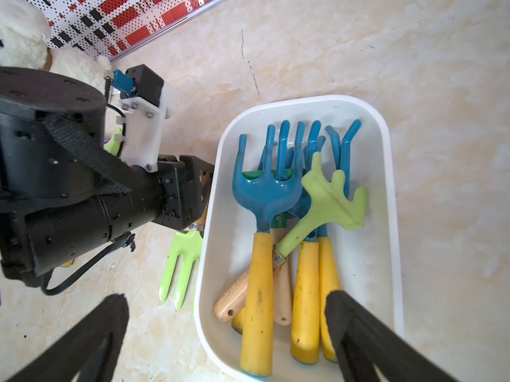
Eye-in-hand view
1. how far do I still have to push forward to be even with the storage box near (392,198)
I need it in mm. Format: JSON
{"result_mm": 86}
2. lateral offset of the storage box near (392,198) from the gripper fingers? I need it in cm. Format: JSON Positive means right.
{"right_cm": 13.2}
